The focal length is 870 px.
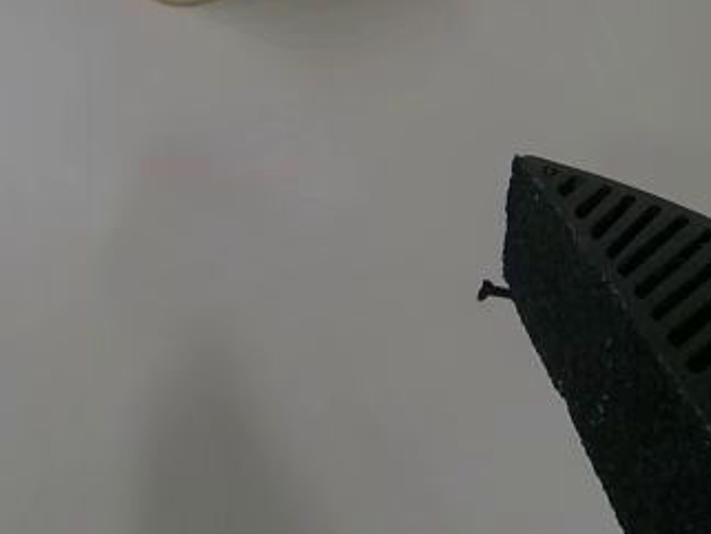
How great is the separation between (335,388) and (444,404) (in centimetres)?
2.5

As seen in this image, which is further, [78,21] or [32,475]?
[78,21]

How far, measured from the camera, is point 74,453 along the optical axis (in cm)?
19.6

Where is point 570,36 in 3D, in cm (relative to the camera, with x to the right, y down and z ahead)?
(5.5, -5.9, 22.5)

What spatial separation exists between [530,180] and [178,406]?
11.3 centimetres

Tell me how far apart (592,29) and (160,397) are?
0.14 m

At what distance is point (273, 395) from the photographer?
0.658 ft

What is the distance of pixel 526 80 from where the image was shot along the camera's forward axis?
221 mm

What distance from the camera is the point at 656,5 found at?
0.747ft

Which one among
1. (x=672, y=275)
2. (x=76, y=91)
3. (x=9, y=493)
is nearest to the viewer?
(x=672, y=275)

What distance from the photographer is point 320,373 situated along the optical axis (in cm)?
20.2

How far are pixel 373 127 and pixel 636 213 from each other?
121 mm

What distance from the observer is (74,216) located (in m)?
0.21

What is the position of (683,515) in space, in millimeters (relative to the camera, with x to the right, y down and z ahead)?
(29, 22, 82)

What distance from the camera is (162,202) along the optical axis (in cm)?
21.1

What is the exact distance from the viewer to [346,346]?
204mm

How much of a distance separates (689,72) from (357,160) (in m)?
0.09

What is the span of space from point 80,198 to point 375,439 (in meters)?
0.09

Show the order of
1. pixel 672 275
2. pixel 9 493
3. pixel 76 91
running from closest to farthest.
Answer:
pixel 672 275, pixel 9 493, pixel 76 91

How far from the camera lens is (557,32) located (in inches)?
8.86

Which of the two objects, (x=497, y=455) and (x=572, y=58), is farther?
(x=572, y=58)

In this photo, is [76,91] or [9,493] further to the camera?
[76,91]

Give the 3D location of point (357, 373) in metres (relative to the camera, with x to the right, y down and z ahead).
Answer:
(0.000, 0.024, 0.203)
